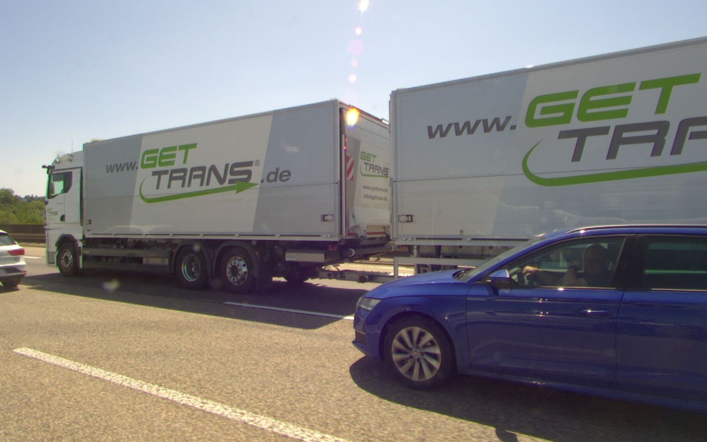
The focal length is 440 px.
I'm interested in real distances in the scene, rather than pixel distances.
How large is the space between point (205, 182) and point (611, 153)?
24.6 ft

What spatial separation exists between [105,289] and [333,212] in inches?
232

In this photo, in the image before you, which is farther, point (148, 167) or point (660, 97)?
point (148, 167)

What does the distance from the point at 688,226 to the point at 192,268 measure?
9319mm

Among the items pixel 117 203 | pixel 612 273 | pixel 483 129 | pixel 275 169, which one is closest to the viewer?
pixel 612 273

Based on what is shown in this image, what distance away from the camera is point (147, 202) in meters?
10.6

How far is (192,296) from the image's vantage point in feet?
29.2

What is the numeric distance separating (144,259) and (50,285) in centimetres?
294

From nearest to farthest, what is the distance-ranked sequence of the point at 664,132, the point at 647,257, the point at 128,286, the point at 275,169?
the point at 647,257 → the point at 664,132 → the point at 275,169 → the point at 128,286

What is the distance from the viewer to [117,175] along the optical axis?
11103mm

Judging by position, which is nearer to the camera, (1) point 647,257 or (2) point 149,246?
(1) point 647,257

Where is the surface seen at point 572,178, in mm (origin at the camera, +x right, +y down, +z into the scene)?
(2995, -559, 6212)

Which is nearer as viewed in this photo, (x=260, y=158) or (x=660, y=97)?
(x=660, y=97)

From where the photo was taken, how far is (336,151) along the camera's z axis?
8.00 metres

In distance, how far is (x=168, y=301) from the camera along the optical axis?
27.6 feet

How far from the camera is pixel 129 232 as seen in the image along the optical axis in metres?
10.9

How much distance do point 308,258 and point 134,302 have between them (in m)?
3.41

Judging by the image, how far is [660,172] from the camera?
5.74m

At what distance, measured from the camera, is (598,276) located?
3613 millimetres

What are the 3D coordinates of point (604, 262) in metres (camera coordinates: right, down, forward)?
(2.03, 0.33, 3.71)

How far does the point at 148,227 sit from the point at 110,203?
5.02 feet

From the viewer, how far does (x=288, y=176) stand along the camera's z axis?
856cm

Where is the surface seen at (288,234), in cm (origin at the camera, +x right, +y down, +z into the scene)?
(-127, 25, 849)
